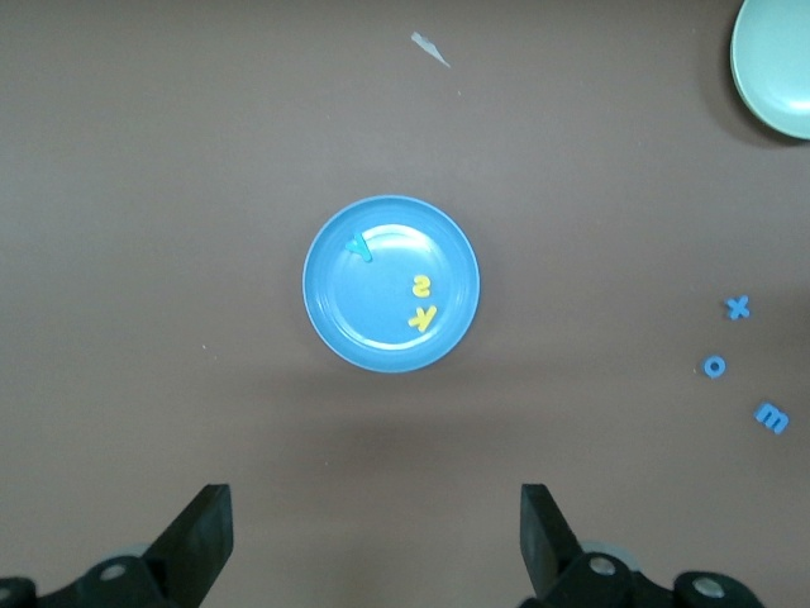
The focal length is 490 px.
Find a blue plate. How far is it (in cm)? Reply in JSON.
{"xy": [367, 317], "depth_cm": 56.8}
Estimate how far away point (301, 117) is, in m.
0.55
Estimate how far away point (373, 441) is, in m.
0.59
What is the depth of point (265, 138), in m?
0.55
